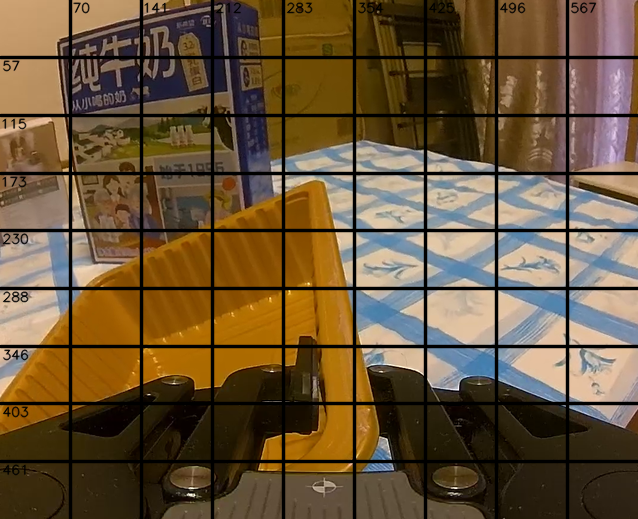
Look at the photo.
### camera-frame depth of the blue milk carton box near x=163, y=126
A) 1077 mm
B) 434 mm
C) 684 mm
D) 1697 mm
B) 434 mm

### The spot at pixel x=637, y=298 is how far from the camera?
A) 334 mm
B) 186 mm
A) 334 mm

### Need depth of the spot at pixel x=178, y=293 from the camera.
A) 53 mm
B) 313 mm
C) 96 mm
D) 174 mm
B) 313 mm

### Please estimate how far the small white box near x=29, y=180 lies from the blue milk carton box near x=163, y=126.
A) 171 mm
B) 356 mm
B) 356 mm

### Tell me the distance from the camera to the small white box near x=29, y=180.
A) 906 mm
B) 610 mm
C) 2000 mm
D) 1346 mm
B) 610 mm

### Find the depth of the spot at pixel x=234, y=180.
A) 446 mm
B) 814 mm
A) 446 mm

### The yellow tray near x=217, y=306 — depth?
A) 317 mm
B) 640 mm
A) 317 mm

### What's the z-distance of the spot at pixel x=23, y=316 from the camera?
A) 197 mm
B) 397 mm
B) 397 mm

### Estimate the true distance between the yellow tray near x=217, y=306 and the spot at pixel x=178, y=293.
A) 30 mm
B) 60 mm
A) 30 mm

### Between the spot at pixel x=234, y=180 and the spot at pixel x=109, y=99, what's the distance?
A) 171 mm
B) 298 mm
A) 171 mm

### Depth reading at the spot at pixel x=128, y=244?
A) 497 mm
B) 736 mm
A) 497 mm

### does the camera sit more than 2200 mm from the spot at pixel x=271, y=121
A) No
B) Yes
A) No

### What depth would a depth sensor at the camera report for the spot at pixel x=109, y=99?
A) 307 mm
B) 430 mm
B) 430 mm

